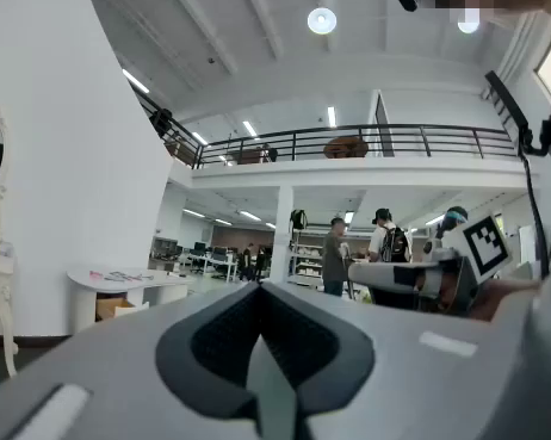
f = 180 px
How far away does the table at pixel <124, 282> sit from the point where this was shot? 105 cm
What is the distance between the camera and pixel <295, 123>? 642 cm
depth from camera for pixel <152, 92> 453 cm
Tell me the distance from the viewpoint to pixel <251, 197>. 527 cm
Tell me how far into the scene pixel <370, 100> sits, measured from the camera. 448 cm
